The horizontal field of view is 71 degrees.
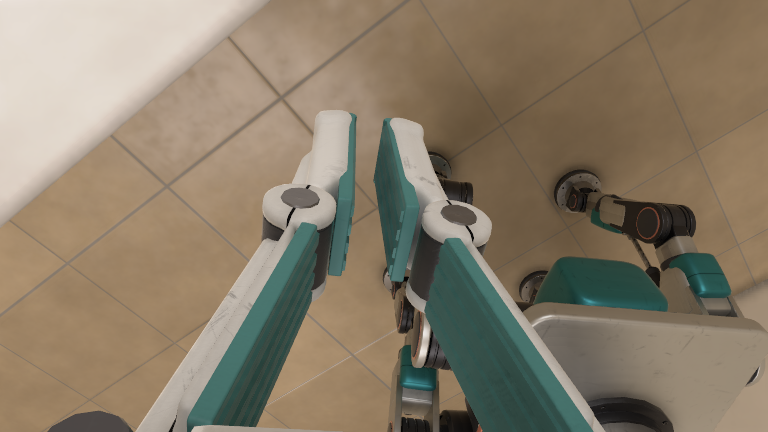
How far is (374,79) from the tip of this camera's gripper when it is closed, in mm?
851

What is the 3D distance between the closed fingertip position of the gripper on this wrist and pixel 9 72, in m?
0.158

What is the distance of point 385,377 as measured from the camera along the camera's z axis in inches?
54.81

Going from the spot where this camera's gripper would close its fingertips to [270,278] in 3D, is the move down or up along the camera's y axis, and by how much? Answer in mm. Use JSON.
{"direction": "down", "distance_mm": 26}

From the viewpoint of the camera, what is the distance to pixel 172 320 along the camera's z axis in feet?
4.084

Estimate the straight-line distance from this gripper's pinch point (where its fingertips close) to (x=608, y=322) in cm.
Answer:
49.5

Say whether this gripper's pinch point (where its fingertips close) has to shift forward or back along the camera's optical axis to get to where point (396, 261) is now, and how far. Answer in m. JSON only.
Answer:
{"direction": "back", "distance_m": 0.031}

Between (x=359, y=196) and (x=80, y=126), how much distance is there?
2.908ft

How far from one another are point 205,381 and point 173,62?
6.95 inches

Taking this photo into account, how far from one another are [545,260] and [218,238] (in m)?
0.728

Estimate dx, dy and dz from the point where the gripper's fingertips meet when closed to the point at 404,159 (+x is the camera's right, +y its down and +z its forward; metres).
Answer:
(0.011, -0.001, -0.019)

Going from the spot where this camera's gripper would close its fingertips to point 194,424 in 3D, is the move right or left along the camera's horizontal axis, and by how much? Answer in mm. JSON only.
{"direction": "left", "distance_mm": 20}

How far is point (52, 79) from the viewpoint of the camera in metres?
0.219

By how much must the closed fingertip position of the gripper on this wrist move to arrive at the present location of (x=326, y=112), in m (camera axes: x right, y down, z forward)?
(-0.013, -0.018, 0.001)

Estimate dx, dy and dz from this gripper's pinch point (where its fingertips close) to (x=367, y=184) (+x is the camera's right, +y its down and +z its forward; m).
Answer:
(-0.028, -0.049, 0.928)

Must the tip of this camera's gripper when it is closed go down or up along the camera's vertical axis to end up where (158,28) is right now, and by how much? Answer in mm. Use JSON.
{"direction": "up", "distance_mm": 59}

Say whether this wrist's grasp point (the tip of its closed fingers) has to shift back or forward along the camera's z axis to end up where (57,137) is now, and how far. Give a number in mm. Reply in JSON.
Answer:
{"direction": "forward", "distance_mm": 60}

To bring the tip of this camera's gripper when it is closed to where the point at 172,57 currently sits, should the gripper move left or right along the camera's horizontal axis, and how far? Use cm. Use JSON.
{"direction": "left", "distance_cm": 8.0}

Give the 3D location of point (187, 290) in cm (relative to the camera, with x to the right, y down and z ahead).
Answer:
(-43.9, 16.6, 120.4)

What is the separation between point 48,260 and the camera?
1.138 m
